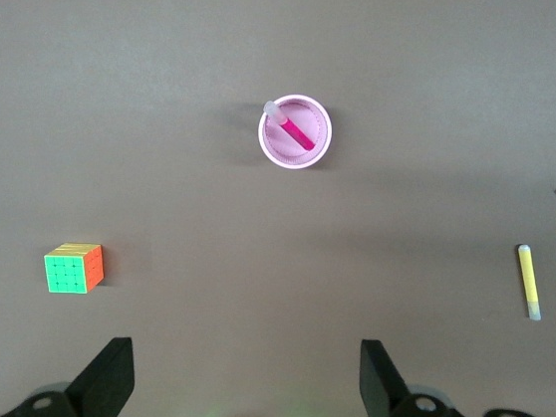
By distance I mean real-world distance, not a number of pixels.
Work out how far the spot at (137, 252) is from the spot at (534, 415). Round it.
~0.74 meters

From where this photo was taken, how far away is the spot at (137, 252)? Round it.
~0.61 meters

Find the depth of the spot at (281, 414). Round it.
~0.68 meters

Is the spot at (377, 111) or is the spot at (534, 415) the farther one from the camera?
the spot at (534, 415)

How far does the camera sit from the spot at (12, 178)? Round it.
~0.59 meters

Can you tell how far the spot at (350, 385) is from the camera? Round it.
~0.66 meters

Give me the direct distance from the spot at (281, 414) to the spot at (350, 385). Round it.
~0.13 meters

What is the Euclidean distance between the spot at (377, 111) and the spot at (12, 178)? Round it.
~0.56 meters

